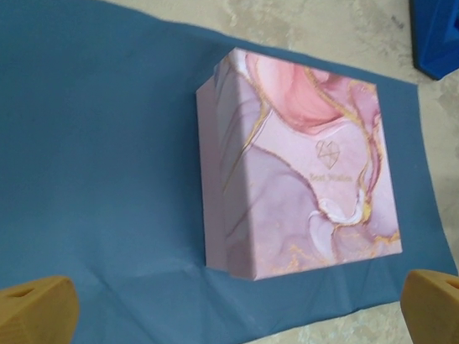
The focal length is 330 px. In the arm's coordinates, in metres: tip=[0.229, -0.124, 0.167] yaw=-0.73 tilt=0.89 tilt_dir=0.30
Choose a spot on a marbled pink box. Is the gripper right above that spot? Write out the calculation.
Marbled pink box: pixel (299, 191)
Going straight down, the gripper lands at: (114, 271)
Gap right in the picture: about 0.100 m
Gap up in the picture: about 0.053 m
Picture right, in the arm's axes = (cos(yaw), sin(yaw)) = (cos(-0.73), sin(-0.73)) = (0.745, -0.667)
Picture up, in the arm's axes = (-sin(yaw), cos(yaw)) = (0.667, 0.745)
Move = gap right * picture right + gap up * picture up = 0.100 * (0.745, -0.667) + 0.053 * (0.667, 0.745) = (0.110, -0.027) m
New position = tip + move = (0.229, -0.124) + (0.110, -0.027) = (0.339, -0.151) m
Distance to move = sqrt(0.110^2 + (-0.027)^2) = 0.113 m
Lined up (within 0.02 m)? 0.113 >= 0.02, so no
